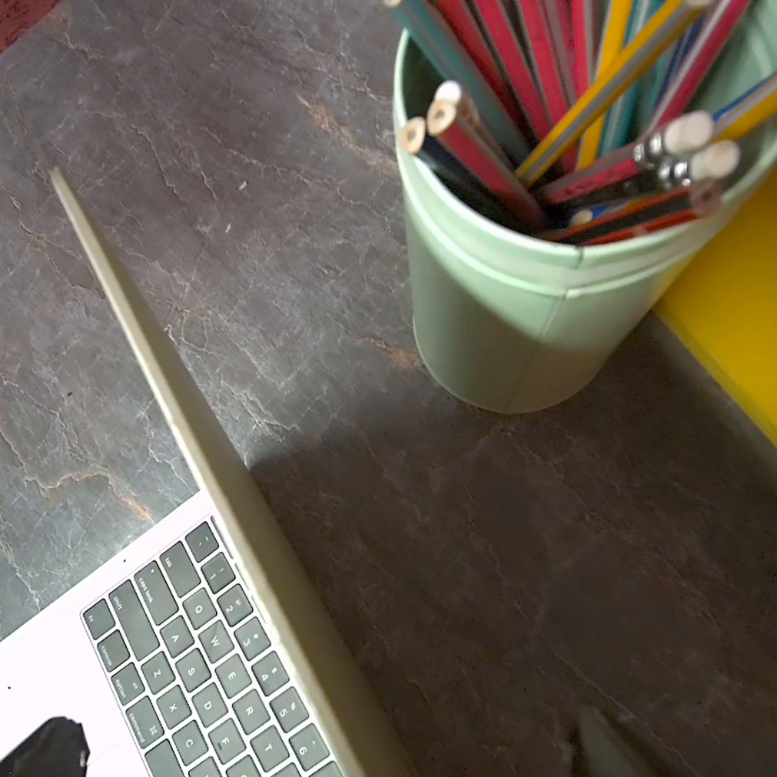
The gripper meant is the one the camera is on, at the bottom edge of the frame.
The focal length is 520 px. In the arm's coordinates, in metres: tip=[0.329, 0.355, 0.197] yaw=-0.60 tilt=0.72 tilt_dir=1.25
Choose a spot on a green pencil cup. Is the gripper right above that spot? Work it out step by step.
Green pencil cup: at (529, 309)
Spot straight below the gripper: (402, 639)
Error right in the picture ≈ 0.052 m
Error up in the picture ≈ 0.105 m
Picture right, in the arm's axes = (cos(yaw), sin(yaw)) = (cos(-0.60), sin(-0.60)) = (0.825, -0.565)
Picture up, in the arm's axes = (-sin(yaw), cos(yaw)) = (0.565, 0.825)
Move = error right × picture right + error up × picture up = 0.052 × (0.825, -0.565) + 0.105 × (0.565, 0.825) = (0.102, 0.057) m
New position = tip + move = (0.329, 0.355) + (0.102, 0.057) = (0.431, 0.412) m
Distance to move = √(0.102² + 0.057²) = 0.117 m
Lined up (within 0.02 m)? 0.117 ≥ 0.02, so no
